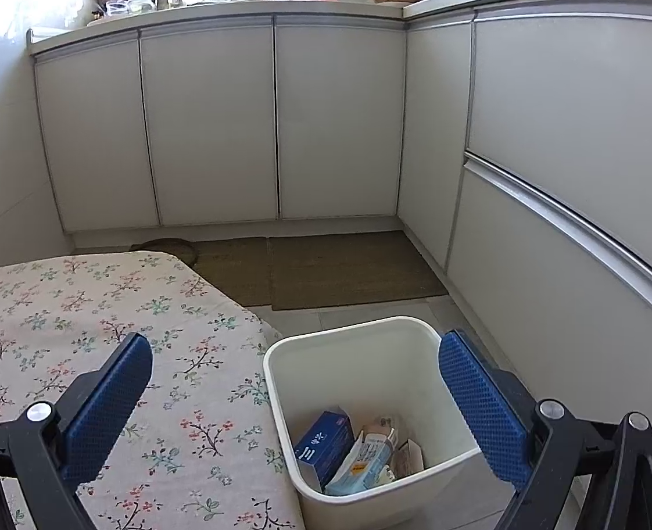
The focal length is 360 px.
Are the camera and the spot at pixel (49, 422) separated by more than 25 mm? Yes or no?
Yes.
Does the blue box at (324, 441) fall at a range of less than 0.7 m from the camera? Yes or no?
Yes.
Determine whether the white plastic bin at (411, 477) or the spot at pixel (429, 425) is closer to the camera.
The white plastic bin at (411, 477).
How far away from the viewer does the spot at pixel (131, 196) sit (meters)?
Approximately 1.036 m.
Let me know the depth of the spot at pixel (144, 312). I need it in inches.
Approximately 18.5 in.
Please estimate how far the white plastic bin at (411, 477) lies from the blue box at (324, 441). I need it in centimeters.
Approximately 18.7 cm.
